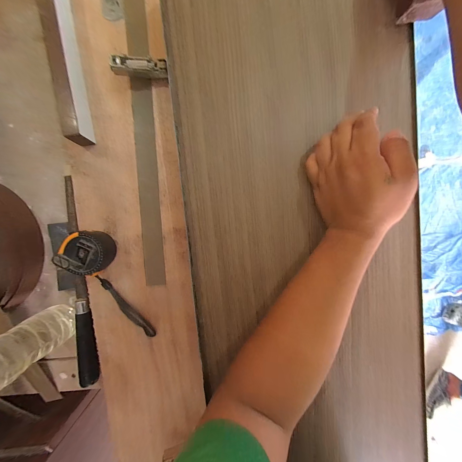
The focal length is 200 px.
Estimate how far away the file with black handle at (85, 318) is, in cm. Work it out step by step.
Edge pixels: (70, 176), (86, 388)
Physical size: about 31.7 cm
Size in pixels = sqrt((86 - 70)^2 + (388 - 176)^2) = 213 px
Depth = focal length * physical size / size in pixels = 200 * 31.7 / 213 = 29.8 cm
